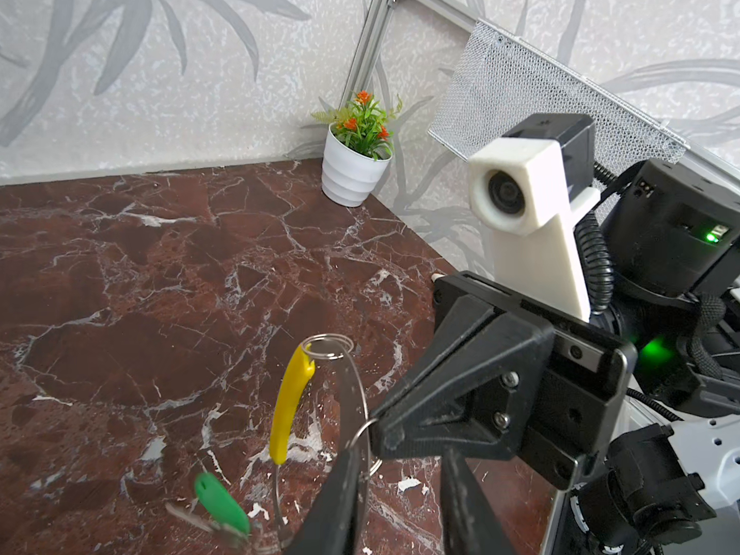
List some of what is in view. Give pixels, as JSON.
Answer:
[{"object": "keyring", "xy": [360, 390]}, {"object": "yellow sleeve", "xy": [289, 406]}]

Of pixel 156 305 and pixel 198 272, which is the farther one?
pixel 198 272

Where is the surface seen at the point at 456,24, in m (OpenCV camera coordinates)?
(0.162, -0.437, 0.619)

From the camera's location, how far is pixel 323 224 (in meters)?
0.643

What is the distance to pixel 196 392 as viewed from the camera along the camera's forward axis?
36.7 centimetres

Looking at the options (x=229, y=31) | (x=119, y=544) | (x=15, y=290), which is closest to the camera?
(x=119, y=544)

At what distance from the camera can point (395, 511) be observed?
1.158ft

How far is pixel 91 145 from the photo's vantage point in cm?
52.7

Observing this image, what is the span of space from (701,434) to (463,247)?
0.505 m

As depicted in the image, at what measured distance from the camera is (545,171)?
0.122 m

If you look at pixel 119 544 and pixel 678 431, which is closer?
pixel 119 544

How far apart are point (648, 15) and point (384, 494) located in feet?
2.298

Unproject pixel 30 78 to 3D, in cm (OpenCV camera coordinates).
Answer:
(-39.7, -22.1, 44.3)

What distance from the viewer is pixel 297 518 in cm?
32.2

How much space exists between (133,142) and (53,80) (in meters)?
0.113

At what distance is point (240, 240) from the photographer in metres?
0.535

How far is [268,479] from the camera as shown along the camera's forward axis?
33.6cm

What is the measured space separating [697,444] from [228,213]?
0.642m
